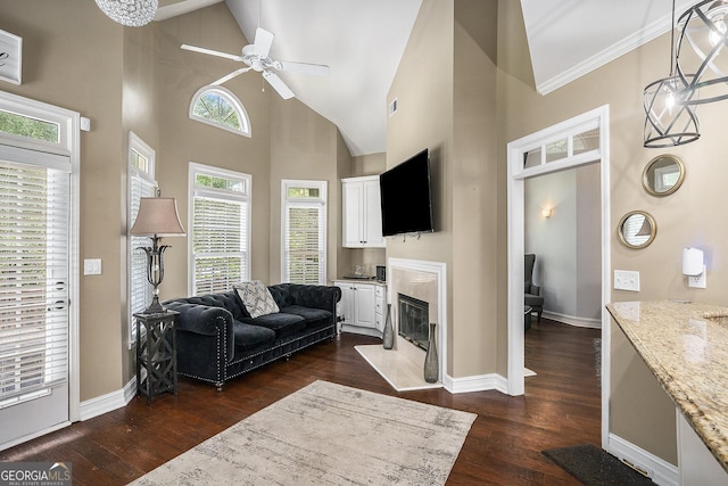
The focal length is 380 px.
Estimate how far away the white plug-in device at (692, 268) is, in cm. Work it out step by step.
Edge pixels: (694, 247), (694, 288)
Real size ≈ 21.6 cm
Apparent size = 288 - 247 = 41 px
Distance = focal length * real size / apparent size = 380 * 21.6 / 41 = 200.2 cm
